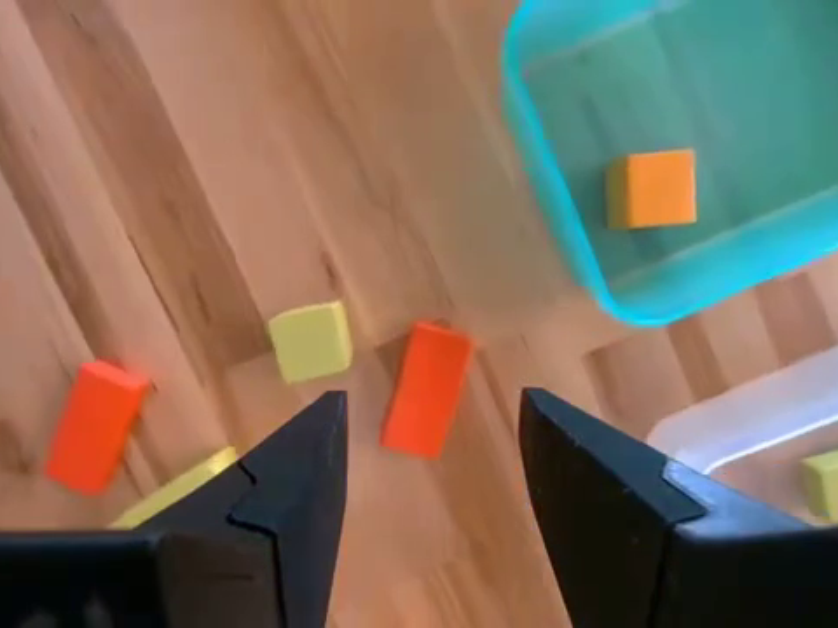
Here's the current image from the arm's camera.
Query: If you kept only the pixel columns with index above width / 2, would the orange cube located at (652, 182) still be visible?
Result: yes
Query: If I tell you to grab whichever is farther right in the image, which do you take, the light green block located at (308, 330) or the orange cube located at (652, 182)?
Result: the orange cube
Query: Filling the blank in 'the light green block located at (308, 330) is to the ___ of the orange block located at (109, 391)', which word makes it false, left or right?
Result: left
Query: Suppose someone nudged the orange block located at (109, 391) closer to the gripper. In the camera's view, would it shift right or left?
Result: right
